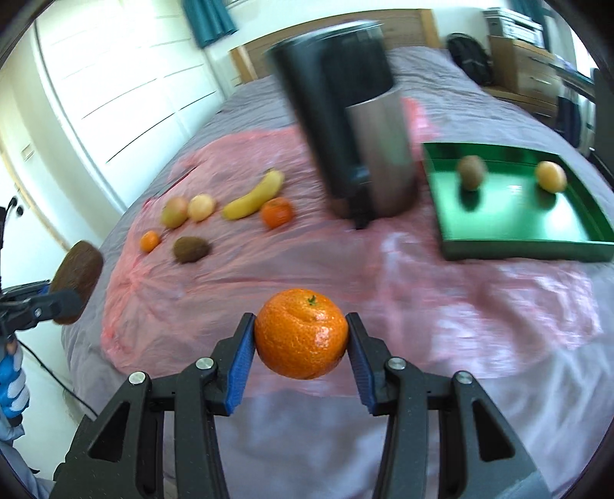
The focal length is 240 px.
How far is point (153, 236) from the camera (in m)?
0.432
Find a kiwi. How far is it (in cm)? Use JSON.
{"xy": [472, 172], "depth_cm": 22.7}
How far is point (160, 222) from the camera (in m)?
0.485
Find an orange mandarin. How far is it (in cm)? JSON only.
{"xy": [301, 333], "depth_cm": 9.3}
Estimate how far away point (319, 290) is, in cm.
22.6
